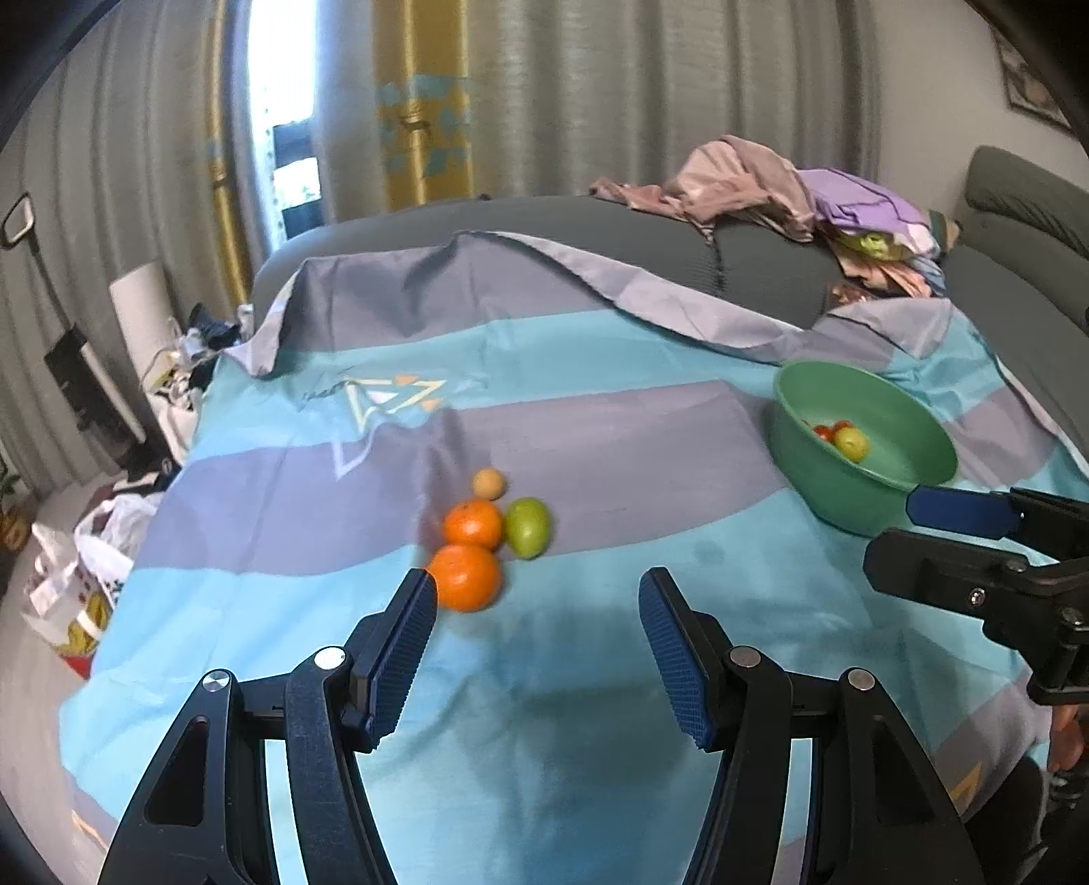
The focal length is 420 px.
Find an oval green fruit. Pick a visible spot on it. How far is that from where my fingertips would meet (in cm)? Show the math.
Where the fingertips would meet: pixel (542, 576), depth ~ 13.1 cm
Oval green fruit: pixel (528, 526), depth ~ 28.1 cm
Ahead = object depth - fingertip depth = 28.1 - 13.1 = 15.0 cm
Right of the fingertips ~ -0.9 cm
Down from the fingertips ~ 0.5 cm
Total distance = sqrt(ahead**2 + right**2 + down**2) = sqrt(15.0**2 + (-0.9)**2 + 0.5**2) = 15.0 cm
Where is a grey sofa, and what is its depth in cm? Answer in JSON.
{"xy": [749, 252], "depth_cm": 57.8}
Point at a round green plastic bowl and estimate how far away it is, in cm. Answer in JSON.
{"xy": [810, 436], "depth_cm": 26.6}
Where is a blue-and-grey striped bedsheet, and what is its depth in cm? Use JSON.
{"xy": [613, 423], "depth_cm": 38.5}
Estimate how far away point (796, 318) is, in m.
0.60
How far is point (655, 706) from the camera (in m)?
0.20
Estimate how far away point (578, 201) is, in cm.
59.1
